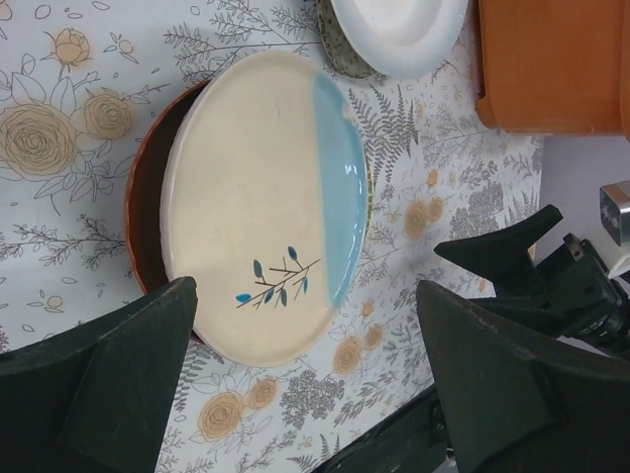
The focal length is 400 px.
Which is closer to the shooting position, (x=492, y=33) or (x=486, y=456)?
(x=486, y=456)

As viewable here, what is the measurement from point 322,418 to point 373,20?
1.245ft

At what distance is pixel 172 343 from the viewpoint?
0.125 metres

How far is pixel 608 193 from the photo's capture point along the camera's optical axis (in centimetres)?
32.6

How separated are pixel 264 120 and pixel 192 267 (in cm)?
10.0

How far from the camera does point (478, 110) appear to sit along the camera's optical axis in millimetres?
514

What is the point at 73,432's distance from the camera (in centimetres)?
7.3

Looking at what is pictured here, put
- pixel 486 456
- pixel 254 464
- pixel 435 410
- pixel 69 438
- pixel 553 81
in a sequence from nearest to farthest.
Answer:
pixel 69 438
pixel 486 456
pixel 254 464
pixel 553 81
pixel 435 410

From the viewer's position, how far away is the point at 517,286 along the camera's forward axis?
39.8cm

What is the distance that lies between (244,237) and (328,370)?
21.3 cm

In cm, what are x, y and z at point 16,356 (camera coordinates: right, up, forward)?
(-5.8, -2.3, 7.5)

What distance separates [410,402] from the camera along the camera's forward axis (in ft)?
1.693

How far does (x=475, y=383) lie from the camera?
0.098 meters

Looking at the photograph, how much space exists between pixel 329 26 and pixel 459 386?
1.019 feet

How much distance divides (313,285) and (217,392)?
0.380 ft

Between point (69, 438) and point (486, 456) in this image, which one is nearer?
point (69, 438)

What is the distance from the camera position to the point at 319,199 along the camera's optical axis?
0.302 metres

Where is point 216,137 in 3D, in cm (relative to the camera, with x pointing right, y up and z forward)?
(-5.4, 5.4, 21.6)

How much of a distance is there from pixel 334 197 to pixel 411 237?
172mm

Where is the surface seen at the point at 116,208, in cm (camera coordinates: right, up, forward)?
(-12.5, 1.7, 24.6)

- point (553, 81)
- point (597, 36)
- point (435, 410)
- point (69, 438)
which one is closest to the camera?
point (69, 438)

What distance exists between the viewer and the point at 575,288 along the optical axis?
1.026 ft

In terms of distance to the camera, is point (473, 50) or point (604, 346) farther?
point (473, 50)
